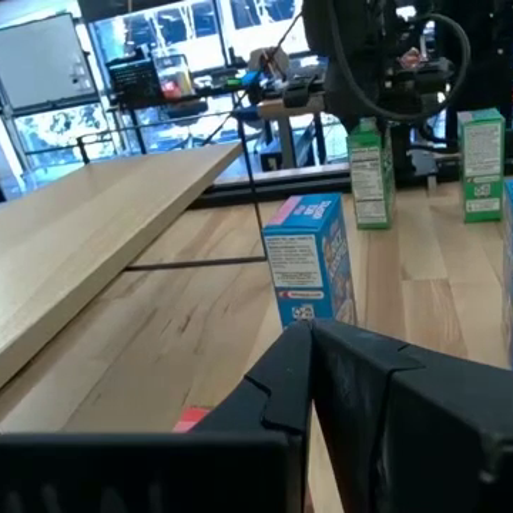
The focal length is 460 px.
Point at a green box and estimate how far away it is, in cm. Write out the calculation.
Location: (480, 123)
Edges: (481, 110), (486, 220)
Size in the image = sqrt((486 - 481)^2 + (220 - 110)^2) = 110 px
Real size ≈ 12.7 cm
Distance from the camera = focal length * real size / size in the image = 460 * 12.7 / 110 = 53.1 cm
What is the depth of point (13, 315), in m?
0.211
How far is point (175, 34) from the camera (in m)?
3.310
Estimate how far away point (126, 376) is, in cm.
40.9
